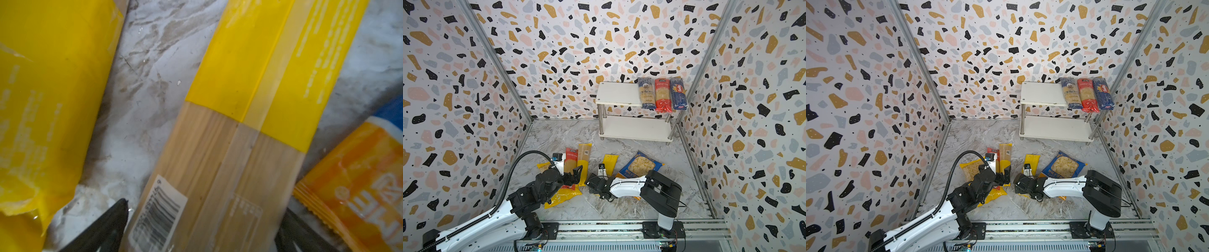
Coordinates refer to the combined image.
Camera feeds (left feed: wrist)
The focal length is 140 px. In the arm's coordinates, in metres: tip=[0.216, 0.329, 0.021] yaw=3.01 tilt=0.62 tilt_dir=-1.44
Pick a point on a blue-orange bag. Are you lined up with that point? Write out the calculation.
Blue-orange bag: pixel (348, 185)
Where the gripper would land if lowered vertically: (197, 206)
Offset right in the image ≈ 0.093 m
Offset up in the image ≈ 0.014 m
Image right, in the arm's axes = (cos(yaw), sin(yaw)) = (cos(3.01), sin(3.01)) = (-0.991, 0.131)
Image up, in the arm's axes = (-sin(yaw), cos(yaw)) = (-0.131, -0.991)
Move = offset right × image right + offset up × image up = 0.093 × (-0.991, 0.131) + 0.014 × (-0.131, -0.991) = (-0.094, -0.002) m
New position = tip + move = (0.216, 0.329) + (-0.094, -0.002) = (0.122, 0.327) m
Distance to move = √((-0.094)² + (-0.002)²) = 0.094 m
Lined up (within 0.02 m)? 0.094 ≥ 0.02, so no
